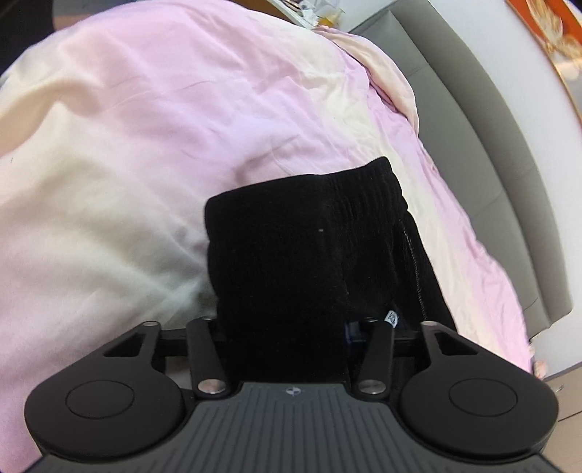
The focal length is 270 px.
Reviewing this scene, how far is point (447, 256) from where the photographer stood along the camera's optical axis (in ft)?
1.828

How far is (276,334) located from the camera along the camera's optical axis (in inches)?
3.86

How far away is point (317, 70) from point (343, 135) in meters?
0.140

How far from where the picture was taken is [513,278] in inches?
39.26

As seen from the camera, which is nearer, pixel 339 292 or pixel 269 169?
pixel 339 292

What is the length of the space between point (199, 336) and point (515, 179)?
4.568ft

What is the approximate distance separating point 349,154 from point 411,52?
102.6 cm

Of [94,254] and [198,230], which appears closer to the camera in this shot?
[94,254]

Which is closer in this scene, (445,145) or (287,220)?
(287,220)

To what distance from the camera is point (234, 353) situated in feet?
0.317

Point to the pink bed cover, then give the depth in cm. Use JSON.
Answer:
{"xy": [182, 127], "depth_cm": 15.9}

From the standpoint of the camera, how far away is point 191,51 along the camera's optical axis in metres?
0.175

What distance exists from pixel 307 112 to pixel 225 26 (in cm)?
15.0

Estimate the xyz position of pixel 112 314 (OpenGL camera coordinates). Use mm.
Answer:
(-78, -32, -93)

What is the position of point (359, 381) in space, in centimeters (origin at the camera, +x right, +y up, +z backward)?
(1.7, -3.7, -6.2)

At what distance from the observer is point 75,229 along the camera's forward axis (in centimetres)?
9.0

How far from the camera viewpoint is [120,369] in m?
0.057

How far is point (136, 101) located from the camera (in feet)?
0.434
